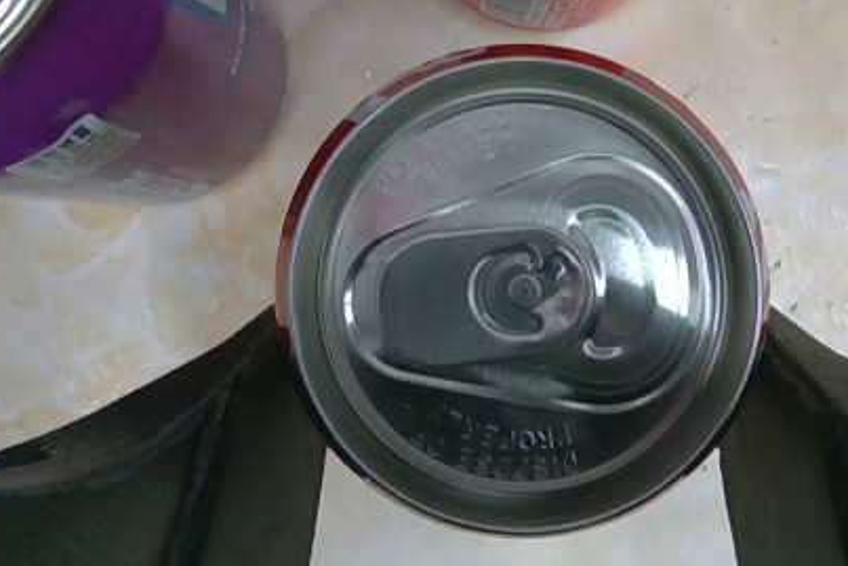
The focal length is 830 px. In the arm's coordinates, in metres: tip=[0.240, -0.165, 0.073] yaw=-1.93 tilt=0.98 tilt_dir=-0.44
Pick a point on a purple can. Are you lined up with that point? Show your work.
Purple can: pixel (55, 32)
Where the gripper would land if it went straight down: (527, 302)
Gap right in the image ~ -0.060 m
Gap up in the image ~ 0.033 m
Image right, in the arm's axes = (cos(yaw), sin(yaw)) = (cos(-1.93), sin(-1.93)) = (-0.352, -0.936)
Image up, in the arm's axes = (-sin(yaw), cos(yaw)) = (0.936, -0.352)
Move = gap right * image right + gap up * image up = -0.060 * (-0.352, -0.936) + 0.033 * (0.936, -0.352) = (0.052, 0.045) m
Goal = tip + move = (0.240, -0.165) + (0.052, 0.045) = (0.292, -0.120) m
Length of the move = sqrt(0.052**2 + 0.045**2) = 0.069 m
Lined up (within 0.02 m)? 0.069 >= 0.02, so no
